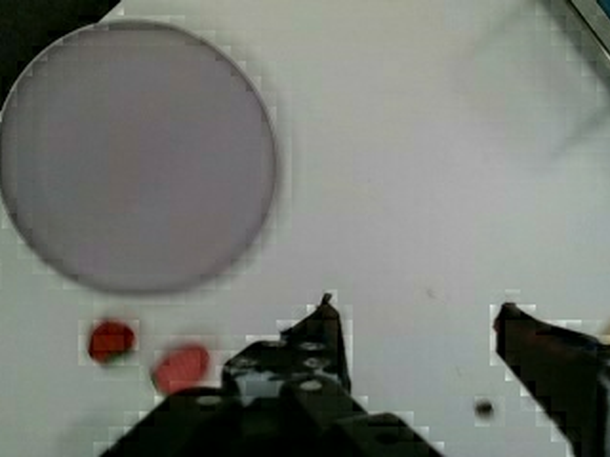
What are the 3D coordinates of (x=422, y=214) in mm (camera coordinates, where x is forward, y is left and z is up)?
(533, -106, 13)

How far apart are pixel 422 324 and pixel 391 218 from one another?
0.329 feet

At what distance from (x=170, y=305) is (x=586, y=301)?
1.228ft

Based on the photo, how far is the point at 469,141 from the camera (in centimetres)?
53.4

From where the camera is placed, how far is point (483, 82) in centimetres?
53.5

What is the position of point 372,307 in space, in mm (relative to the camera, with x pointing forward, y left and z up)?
(532, -61, -72)

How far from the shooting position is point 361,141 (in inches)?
21.08

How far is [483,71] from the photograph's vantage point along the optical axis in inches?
21.05

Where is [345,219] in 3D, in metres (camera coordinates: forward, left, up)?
(0.534, -0.037, 0.008)

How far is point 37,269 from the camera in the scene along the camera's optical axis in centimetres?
53.3

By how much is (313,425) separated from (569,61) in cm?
53.5

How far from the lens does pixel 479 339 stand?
0.530 meters

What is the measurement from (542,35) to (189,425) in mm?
540

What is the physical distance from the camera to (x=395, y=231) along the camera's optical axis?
1.749 feet

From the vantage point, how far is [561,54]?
0.535m

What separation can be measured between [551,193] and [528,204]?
0.023 m

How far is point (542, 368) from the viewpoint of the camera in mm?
156

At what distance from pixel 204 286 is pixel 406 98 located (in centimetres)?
25.2
